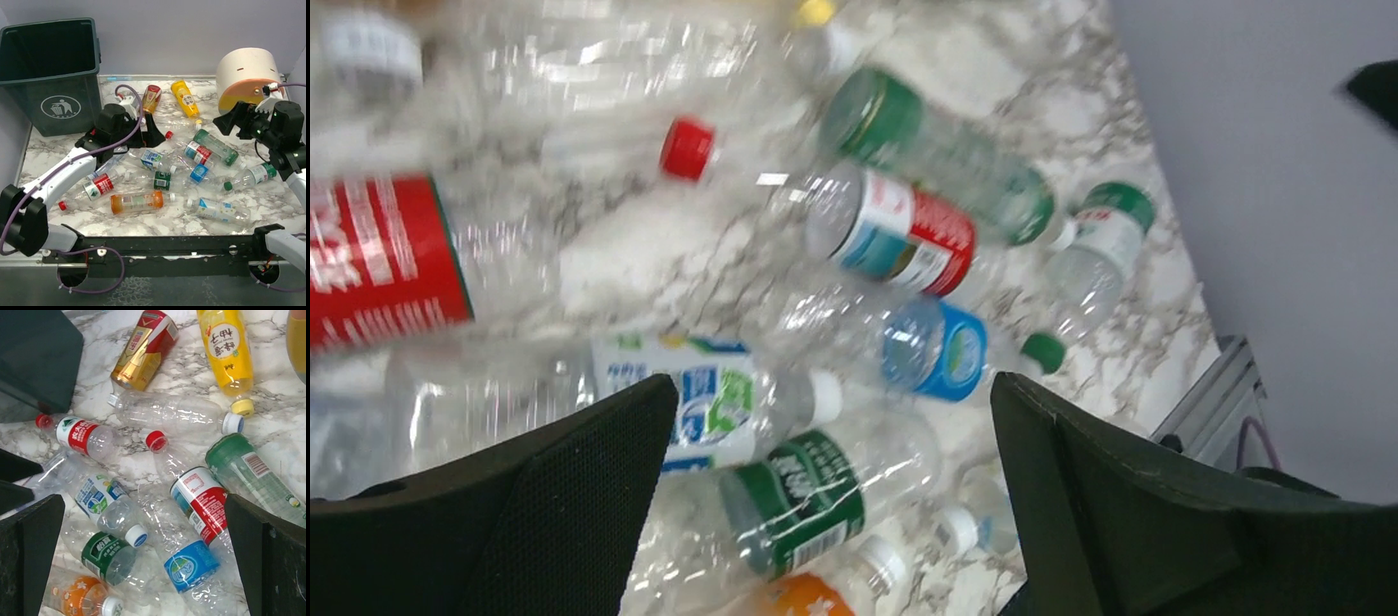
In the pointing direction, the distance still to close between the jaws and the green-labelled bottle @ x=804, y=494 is 28 mm.
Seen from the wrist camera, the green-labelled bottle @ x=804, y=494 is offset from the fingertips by 20 mm left.
